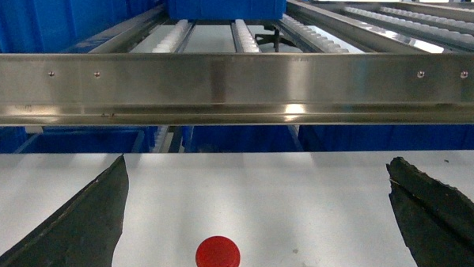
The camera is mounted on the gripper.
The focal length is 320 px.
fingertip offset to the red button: Left: 1.6 centimeters; down: 17.7 centimeters; forward: 9.1 centimeters
